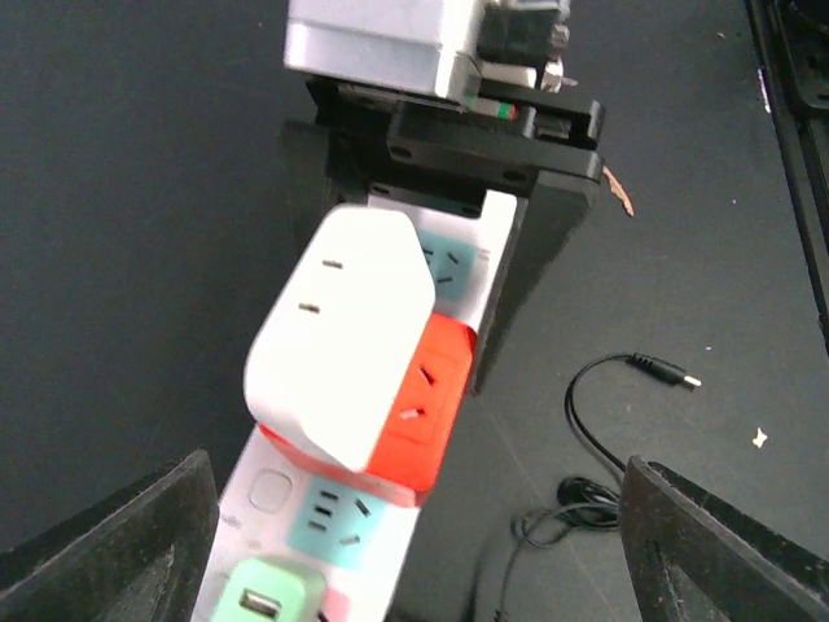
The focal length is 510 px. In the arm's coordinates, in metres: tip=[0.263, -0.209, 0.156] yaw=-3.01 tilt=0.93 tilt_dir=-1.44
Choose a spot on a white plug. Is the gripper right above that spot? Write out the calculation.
White plug: pixel (334, 344)
Spot straight below the gripper: (421, 542)
Error right in the picture ≈ -0.020 m
Error up in the picture ≈ 0.034 m
Picture right, in the arm's axes = (cos(yaw), sin(yaw)) = (cos(-3.01), sin(-3.01)) = (-0.991, -0.131)
Picture up, in the arm's axes = (-sin(yaw), cos(yaw)) = (0.131, -0.991)
Move = error right × picture right + error up × picture up = -0.020 × (-0.991, -0.131) + 0.034 × (0.131, -0.991) = (0.024, -0.031) m
New position = tip + move = (0.263, -0.209) + (0.024, -0.031) = (0.287, -0.240) m
Distance to move = √(0.024² + (-0.031)²) = 0.039 m
Lined up (within 0.02 m)? 0.039 ≥ 0.02, so no
